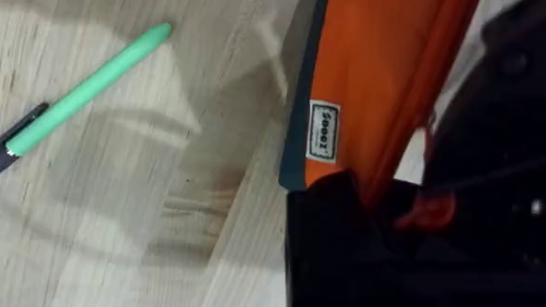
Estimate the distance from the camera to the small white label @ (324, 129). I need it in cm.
Roughly 19.5 cm.
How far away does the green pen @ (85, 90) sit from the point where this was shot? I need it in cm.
Roughly 19.8 cm.
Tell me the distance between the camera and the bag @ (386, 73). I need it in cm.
Roughly 16.5 cm.
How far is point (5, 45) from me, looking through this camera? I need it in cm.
Roughly 18.6 cm.
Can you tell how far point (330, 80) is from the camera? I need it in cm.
Roughly 19.0 cm.
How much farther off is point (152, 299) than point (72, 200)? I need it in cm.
Roughly 3.6 cm.
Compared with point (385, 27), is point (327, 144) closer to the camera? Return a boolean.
False
